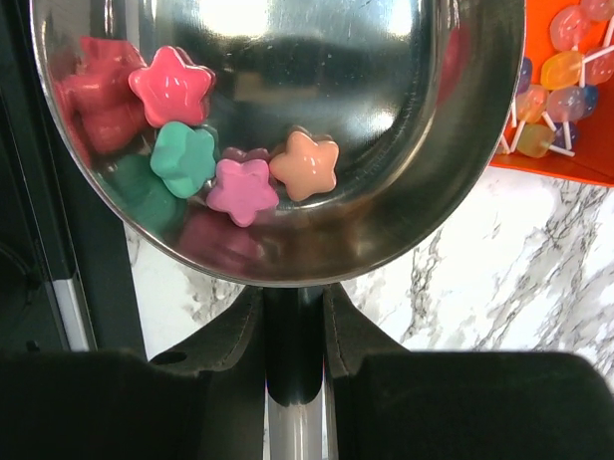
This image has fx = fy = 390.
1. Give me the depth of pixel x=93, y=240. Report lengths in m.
0.222 metres
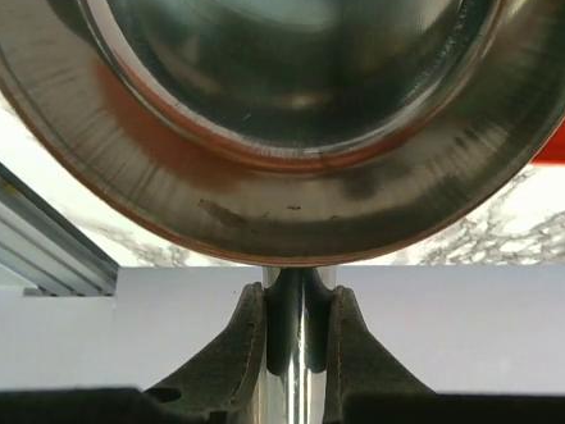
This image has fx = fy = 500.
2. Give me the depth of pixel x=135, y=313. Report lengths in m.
0.505 metres
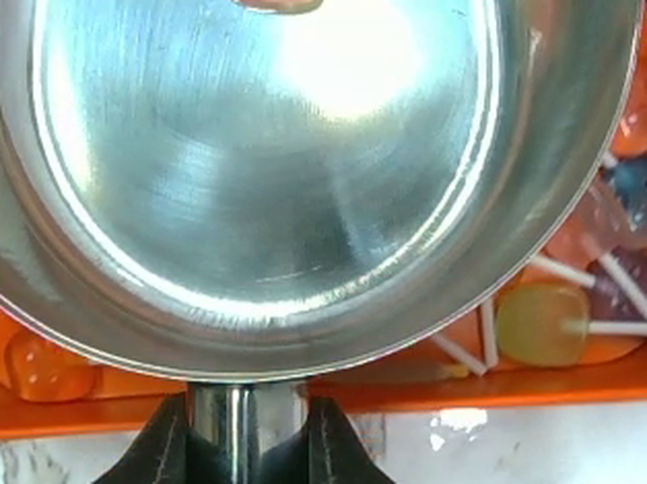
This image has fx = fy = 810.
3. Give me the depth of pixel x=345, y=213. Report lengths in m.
0.141 metres
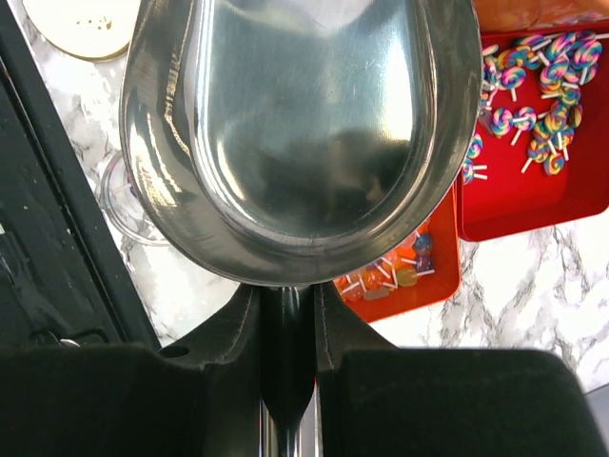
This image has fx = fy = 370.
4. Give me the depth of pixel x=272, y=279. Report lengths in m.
0.114 metres
